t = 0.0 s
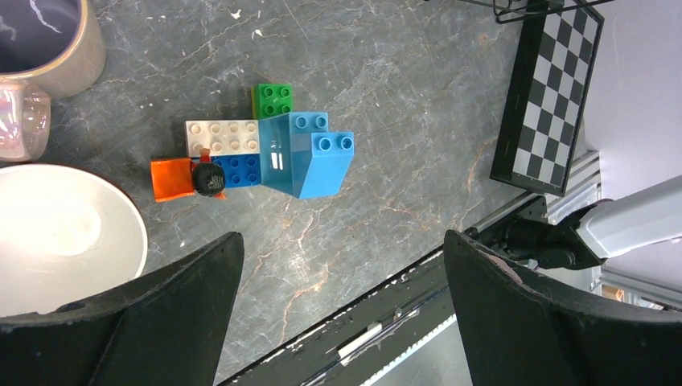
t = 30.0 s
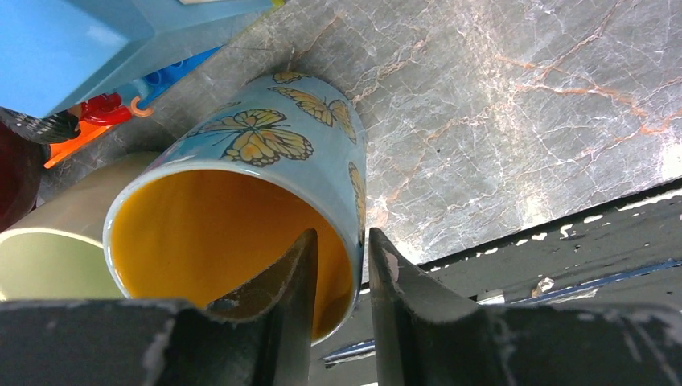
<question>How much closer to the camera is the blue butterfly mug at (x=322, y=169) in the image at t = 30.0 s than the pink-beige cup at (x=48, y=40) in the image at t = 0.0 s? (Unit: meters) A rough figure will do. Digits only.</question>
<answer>0.15</answer>
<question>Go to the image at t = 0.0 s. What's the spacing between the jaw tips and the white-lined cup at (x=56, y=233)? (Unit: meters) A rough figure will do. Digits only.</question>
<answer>0.27</answer>
